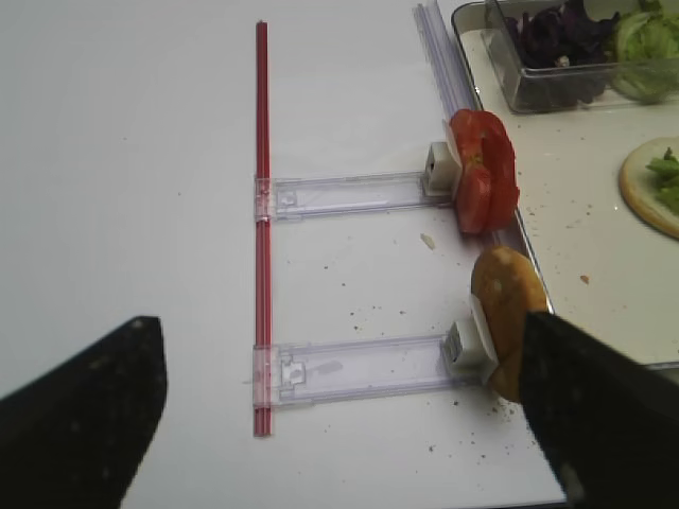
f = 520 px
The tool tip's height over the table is twenty-one centimetres.
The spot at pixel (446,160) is five centimetres above the table.
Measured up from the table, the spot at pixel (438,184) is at two centimetres.
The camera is thirty-three centimetres above the table.
